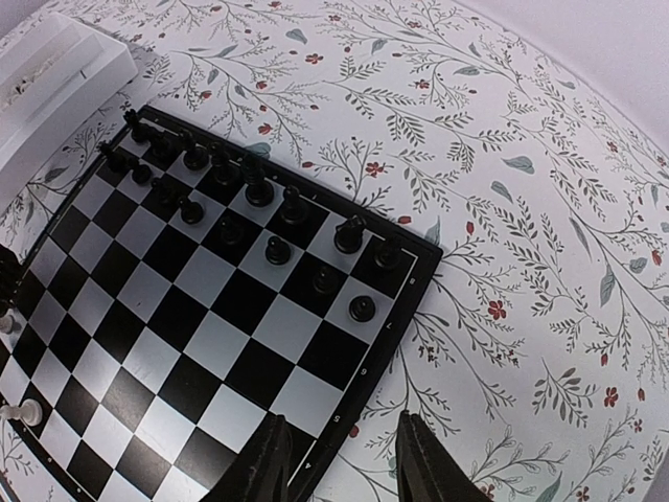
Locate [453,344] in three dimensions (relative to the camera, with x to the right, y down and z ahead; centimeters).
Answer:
(7.7, 6.3, 22.0)

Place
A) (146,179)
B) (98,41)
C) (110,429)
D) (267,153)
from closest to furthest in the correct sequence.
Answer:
(110,429) → (146,179) → (267,153) → (98,41)

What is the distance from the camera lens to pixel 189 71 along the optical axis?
1.012 feet

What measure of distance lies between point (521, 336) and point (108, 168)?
1.119 ft

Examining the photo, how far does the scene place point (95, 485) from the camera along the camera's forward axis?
0.160m

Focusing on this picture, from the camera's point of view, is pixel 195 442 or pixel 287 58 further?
pixel 287 58

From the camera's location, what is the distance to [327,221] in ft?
0.760

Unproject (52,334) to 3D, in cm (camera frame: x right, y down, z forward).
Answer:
(-20.4, 6.1, 19.5)

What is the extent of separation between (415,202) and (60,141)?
1.129 feet

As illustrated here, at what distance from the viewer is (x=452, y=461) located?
0.067 metres

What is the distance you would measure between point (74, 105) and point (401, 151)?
313 mm

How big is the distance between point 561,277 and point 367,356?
16.6 centimetres

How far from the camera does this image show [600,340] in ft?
0.722

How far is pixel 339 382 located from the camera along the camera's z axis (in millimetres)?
195

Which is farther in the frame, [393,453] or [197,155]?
[197,155]

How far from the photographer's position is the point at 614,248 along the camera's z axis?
24.9 centimetres

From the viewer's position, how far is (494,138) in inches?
11.19

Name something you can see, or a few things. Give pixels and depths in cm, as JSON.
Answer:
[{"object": "floral table cover", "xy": [523, 209], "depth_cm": 25.9}]
